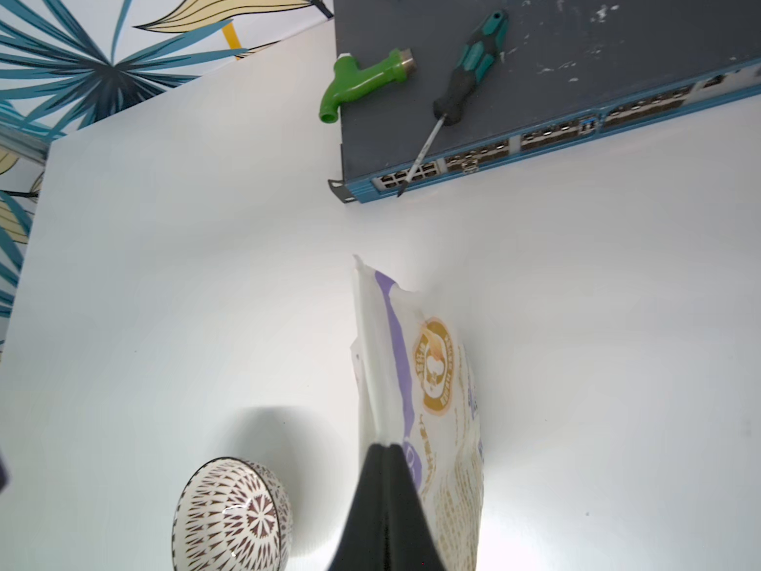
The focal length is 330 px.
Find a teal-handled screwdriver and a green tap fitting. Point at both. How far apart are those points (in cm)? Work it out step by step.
Teal-handled screwdriver: pixel (483, 46), depth ≈ 27.9 cm
Green tap fitting: pixel (356, 82), depth ≈ 33.0 cm
Offset across the image ≈ 11.2 cm
Depth offset = 33.0 - 27.9 = 5.1 cm
Total distance = √(offset across the image² + depth offset²) = √(11.2² + 5.1²) = 12.3 cm
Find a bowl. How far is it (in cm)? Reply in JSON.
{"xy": [232, 525], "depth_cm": 31.6}
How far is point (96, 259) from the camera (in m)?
0.51
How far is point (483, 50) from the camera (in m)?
0.28
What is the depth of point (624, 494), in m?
0.24
